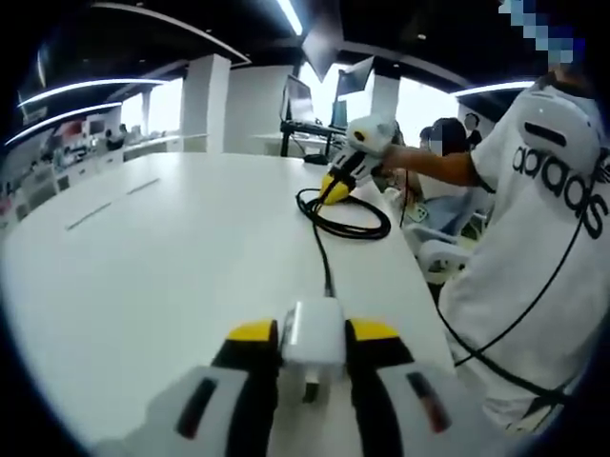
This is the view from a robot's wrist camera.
Question: What depth does the camera see the point at (x=370, y=240) at? (in centimeters) No need to be exact.
Answer: I'd estimate 27 cm.

Question: Depth check: is the point at (x=302, y=255) in front of the point at (x=178, y=106) from the camera's point of view? True or false?
Answer: True

Question: Estimate the camera's range to the point at (x=273, y=122). (in centimeters) No need to be exact.
Answer: The point at (x=273, y=122) sits about 445 cm away.

Question: Depth reading at the point at (x=318, y=93)? (in centimeters) No need to be exact.
Answer: Approximately 396 cm.

